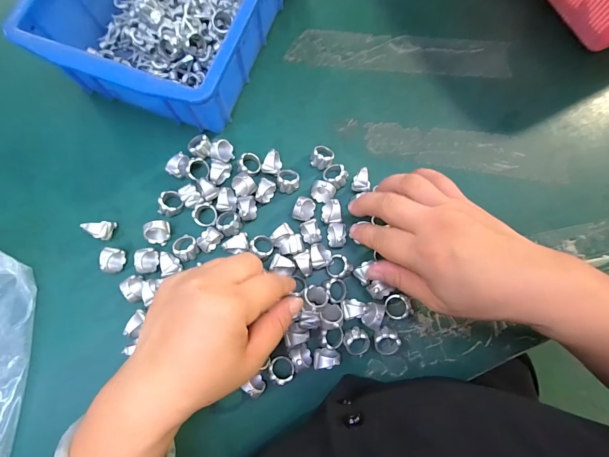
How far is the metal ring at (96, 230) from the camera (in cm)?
27.6
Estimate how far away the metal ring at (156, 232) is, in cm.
27.5
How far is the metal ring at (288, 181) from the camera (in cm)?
28.9
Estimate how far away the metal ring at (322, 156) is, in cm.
29.3
